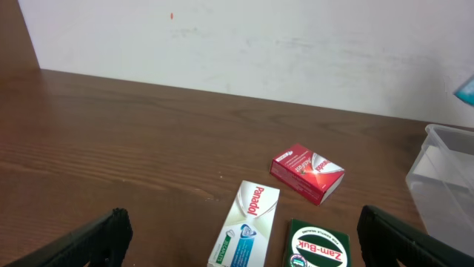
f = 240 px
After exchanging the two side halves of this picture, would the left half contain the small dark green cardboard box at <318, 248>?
yes
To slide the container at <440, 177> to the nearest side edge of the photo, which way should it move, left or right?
right
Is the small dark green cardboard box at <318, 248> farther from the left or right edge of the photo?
left
